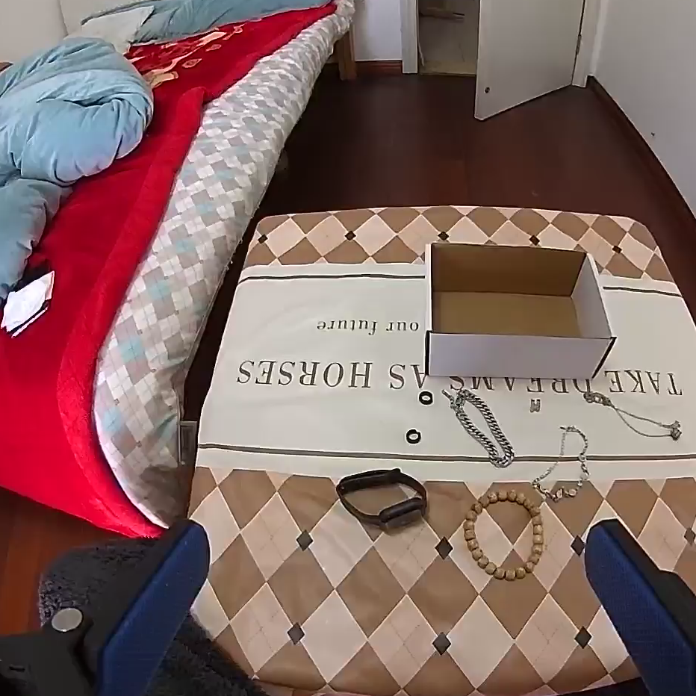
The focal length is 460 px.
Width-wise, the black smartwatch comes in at 7.4 centimeters.
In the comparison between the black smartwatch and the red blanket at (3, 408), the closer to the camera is the black smartwatch.
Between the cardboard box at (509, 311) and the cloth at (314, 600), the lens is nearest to the cloth.
